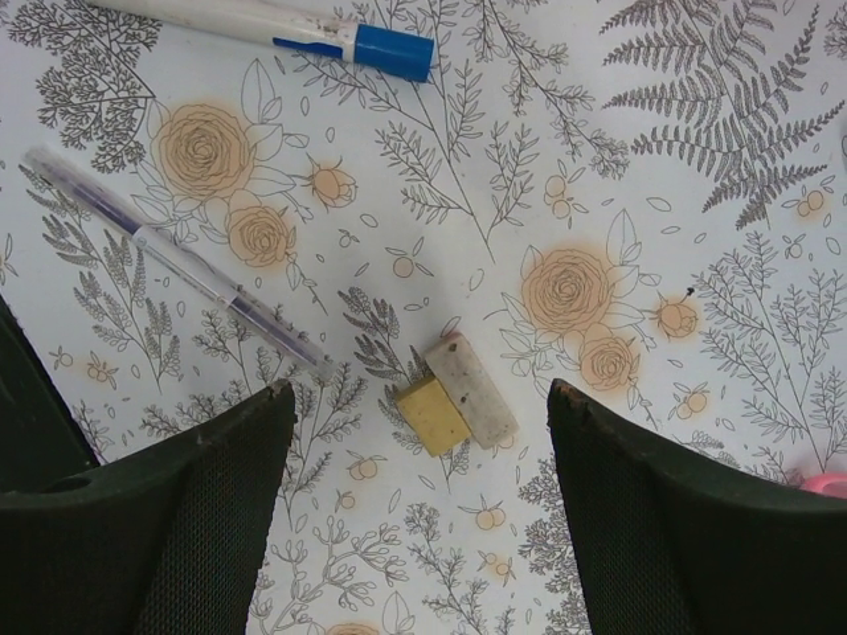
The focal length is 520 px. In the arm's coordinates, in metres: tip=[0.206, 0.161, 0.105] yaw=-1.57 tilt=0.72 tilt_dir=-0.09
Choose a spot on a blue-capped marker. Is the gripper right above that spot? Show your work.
Blue-capped marker: at (399, 53)
Going straight down, the gripper lands at: (406, 332)
Offset right in the image ≈ -0.003 m
Offset up in the image ≈ 0.116 m
Image right, in the arm's axes = (cos(yaw), sin(yaw)) = (cos(-1.57), sin(-1.57)) = (0.001, -1.000)
Image up, in the arm's axes = (-sin(yaw), cos(yaw)) = (1.000, 0.001)
Move = offset right × image right + offset up × image up = -0.003 × (0.001, -1.000) + 0.116 × (1.000, 0.001) = (0.116, 0.003) m
Goal = tip + move = (0.206, 0.161) + (0.116, 0.003) = (0.322, 0.164) m
Length of the move = √(0.116² + 0.003²) = 0.116 m
Lined up (within 0.02 m)? 0.116 ≥ 0.02, so no
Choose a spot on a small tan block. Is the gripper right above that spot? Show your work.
Small tan block: at (425, 404)
Going straight down, the gripper lands at: (406, 332)
Offset right in the image ≈ 0.008 m
Offset up in the image ≈ -0.031 m
Image right, in the arm's axes = (cos(yaw), sin(yaw)) = (cos(-1.57), sin(-1.57)) = (0.001, -1.000)
Image up, in the arm's axes = (-sin(yaw), cos(yaw)) = (1.000, 0.001)
Move = offset right × image right + offset up × image up = 0.008 × (0.001, -1.000) + (-0.031) × (1.000, 0.001) = (-0.031, -0.008) m
Goal = tip + move = (0.206, 0.161) + (-0.031, -0.008) = (0.175, 0.153) m
Length of the move = √((-0.031)² + (-0.008)²) = 0.032 m
Lined up (within 0.02 m)? 0.032 ≥ 0.02, so no
